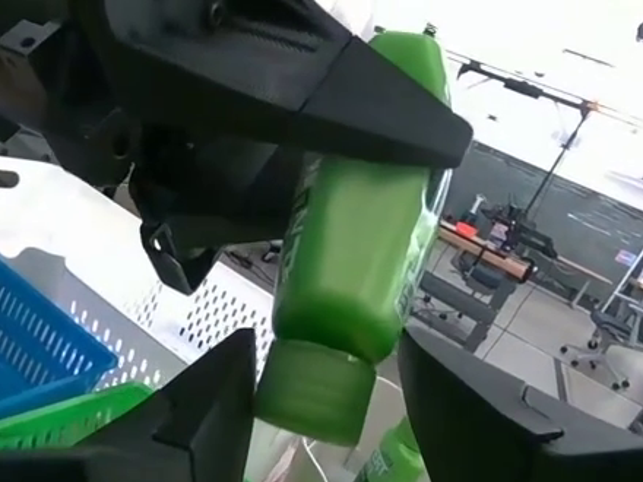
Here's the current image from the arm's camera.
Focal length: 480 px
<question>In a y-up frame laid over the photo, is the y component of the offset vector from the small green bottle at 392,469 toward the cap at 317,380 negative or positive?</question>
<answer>positive</answer>
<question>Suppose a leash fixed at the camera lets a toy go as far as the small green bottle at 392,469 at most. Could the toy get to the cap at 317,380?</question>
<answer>yes</answer>
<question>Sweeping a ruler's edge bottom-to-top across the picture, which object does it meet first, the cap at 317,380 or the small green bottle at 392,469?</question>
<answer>the small green bottle</answer>
